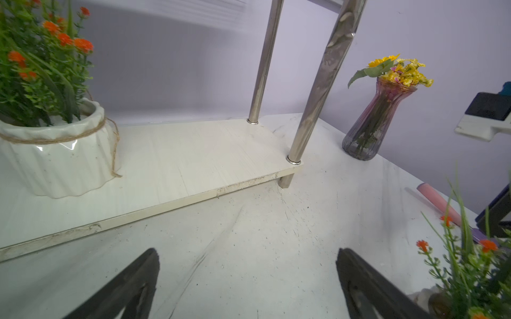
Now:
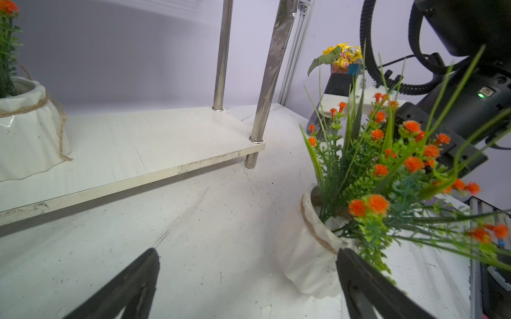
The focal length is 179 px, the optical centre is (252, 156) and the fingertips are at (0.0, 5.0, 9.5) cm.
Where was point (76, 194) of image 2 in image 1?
[125, 215]
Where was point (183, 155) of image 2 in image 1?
[221, 176]
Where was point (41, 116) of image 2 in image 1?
[99, 137]
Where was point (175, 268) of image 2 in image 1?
[211, 299]
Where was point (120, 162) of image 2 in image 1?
[164, 181]
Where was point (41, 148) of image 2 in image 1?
[97, 167]
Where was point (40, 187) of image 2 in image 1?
[94, 206]
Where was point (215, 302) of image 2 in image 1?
out of view
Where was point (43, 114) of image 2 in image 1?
[101, 136]
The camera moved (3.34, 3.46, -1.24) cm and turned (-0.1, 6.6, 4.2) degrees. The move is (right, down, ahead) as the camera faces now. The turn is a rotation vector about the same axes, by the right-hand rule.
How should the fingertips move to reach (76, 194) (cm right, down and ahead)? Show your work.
Match in image 1: (125, 215)
Lens distortion: small
Without the rotation = (125, 215) rotated by (0.1, -6.6, -4.2) degrees = (97, 231)
Disparity in y = 231 - 194 = 37 px
Pixels from centre = 231 - 156 = 75 px
Depth = (focal length * move down - pixels from centre * move ahead) / disparity = (179 * 3.46 - 75 * (-1.24)) / 37 = (619.34 - (-93)) / 37 = 712.34 / 37 = 19.3 cm
Right of the camera ≈ -19.0 cm
Down from the camera ≈ 3.8 cm
Offset = (right, down, depth) - fingertips = (-19.0, 3.8, 19.3) - (0.0, 5.0, 9.5) = (-19.0, -1.2, 9.8) cm
Is that point where the fingertips would close? no
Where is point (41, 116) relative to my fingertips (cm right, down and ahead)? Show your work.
Match in image 1: (99, 137)
Lens distortion: small
Without the rotation = (99, 137) rotated by (0.1, -6.6, -4.2) degrees = (58, 148)
Disparity in y = 148 - 116 = 32 px
Pixels from centre = 148 - 156 = -8 px
Depth = (focal length * move down - pixels from centre * move ahead) / disparity = (179 * 3.46 - (-8) * (-1.24)) / 32 = (619.34 - 9.92) / 32 = 609.42 / 32 = 19.0 cm
Right of the camera ≈ -22.5 cm
Down from the camera ≈ -4.1 cm
Offset = (right, down, depth) - fingertips = (-22.5, -4.1, 19.0) - (0.0, 5.0, 9.5) = (-22.5, -9.1, 9.5) cm
Is that point where the fingertips would close? no
